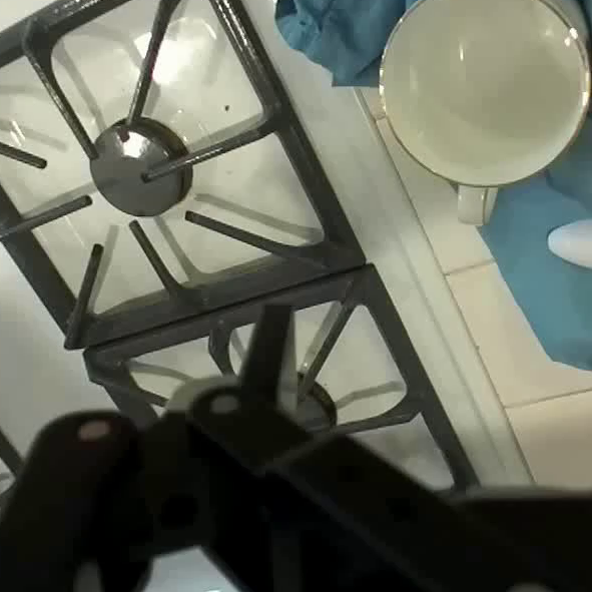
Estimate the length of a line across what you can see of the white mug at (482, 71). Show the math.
True size ~ 9.0 cm
Edges: (418, 1), (558, 155)
Size in pixels = sqrt((558 - 418)**2 + (155 - 1)**2) = 208 px
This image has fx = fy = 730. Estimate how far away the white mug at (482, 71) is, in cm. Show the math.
Distance = focal length * true size / size in pixels = 730 * 9.0 / 208 = 31.6 cm
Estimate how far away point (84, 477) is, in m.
0.098
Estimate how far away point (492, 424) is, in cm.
53.7
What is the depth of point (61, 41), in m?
0.497
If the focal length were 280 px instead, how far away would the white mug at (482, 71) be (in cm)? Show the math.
Distance = focal length * true size / size in pixels = 280 * 9.0 / 208 = 12.1 cm
